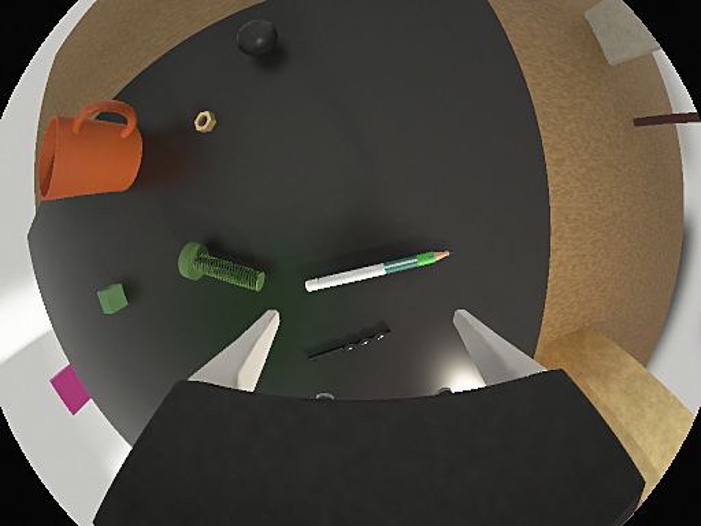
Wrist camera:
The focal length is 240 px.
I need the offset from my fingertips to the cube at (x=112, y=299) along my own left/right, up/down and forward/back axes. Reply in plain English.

Roughly 30.4 cm left, 2.9 cm down and 4.3 cm forward.

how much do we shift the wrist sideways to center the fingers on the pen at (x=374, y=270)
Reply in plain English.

0.7 cm right, approximately.

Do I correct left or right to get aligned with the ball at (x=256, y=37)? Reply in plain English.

Hmm, left.

